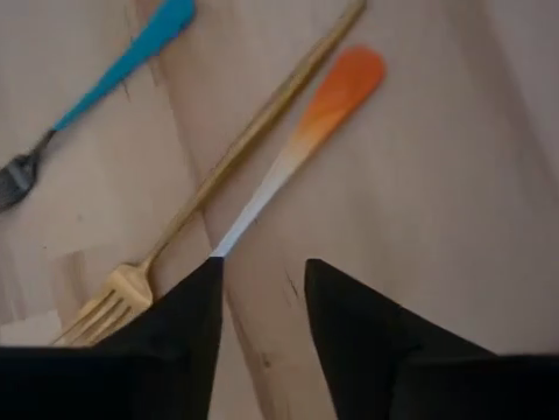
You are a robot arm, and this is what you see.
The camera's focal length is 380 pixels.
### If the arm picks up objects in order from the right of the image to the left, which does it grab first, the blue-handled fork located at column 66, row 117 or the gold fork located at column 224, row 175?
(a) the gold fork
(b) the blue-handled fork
a

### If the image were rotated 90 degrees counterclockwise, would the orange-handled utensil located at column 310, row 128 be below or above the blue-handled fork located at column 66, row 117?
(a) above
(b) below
a

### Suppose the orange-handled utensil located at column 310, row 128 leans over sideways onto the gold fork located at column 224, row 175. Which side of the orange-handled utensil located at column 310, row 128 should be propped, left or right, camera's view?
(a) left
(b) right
a

